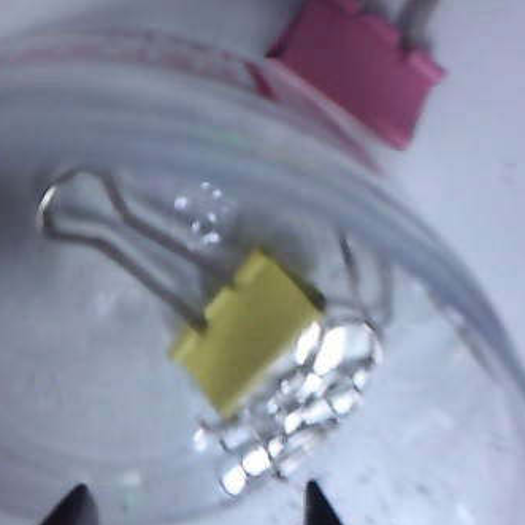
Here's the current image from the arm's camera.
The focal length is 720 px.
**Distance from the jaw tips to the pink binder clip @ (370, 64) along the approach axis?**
about 49 mm

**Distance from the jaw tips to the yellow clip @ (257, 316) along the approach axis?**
about 36 mm

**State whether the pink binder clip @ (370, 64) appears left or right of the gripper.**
right

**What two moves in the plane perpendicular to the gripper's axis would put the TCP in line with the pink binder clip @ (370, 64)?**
right by 24 mm, up by 42 mm

